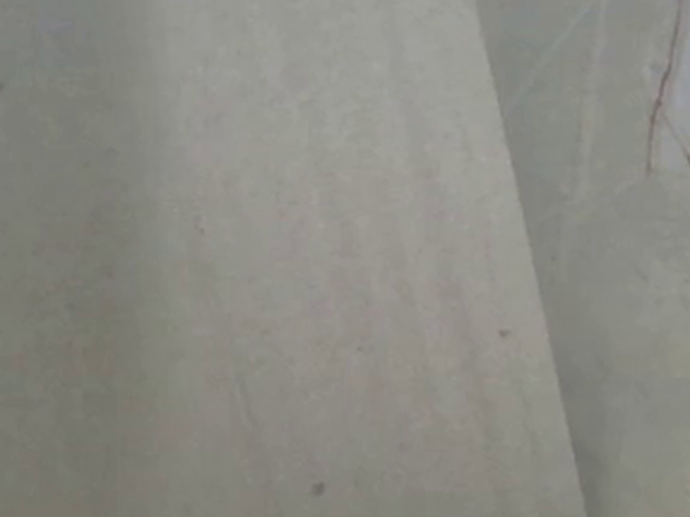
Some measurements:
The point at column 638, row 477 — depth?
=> That's 0.108 meters.
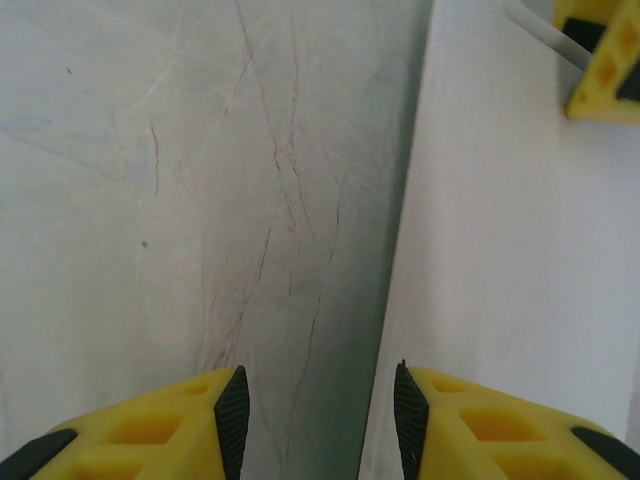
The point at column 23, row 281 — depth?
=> That's 0.090 meters.
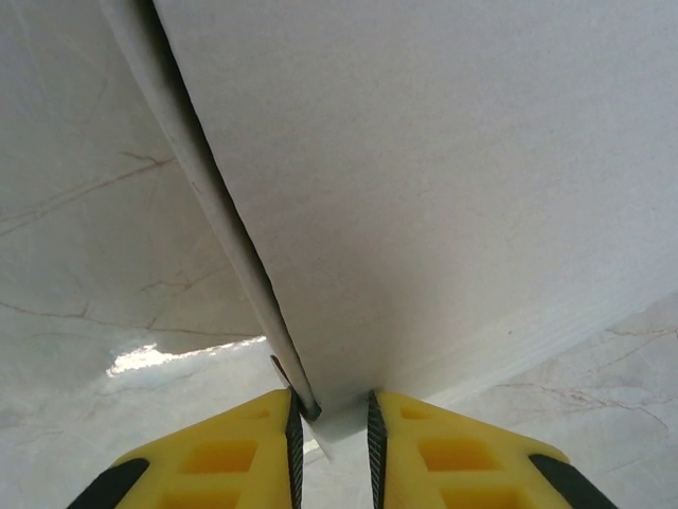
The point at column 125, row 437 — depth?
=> That's 0.107 meters.
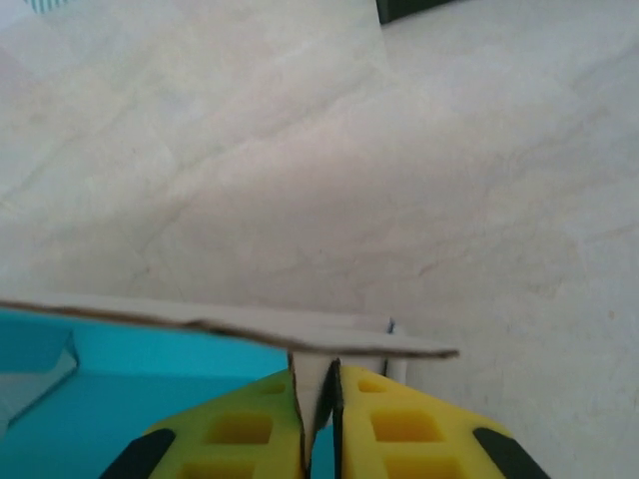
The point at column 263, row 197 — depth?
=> That's 0.249 meters.
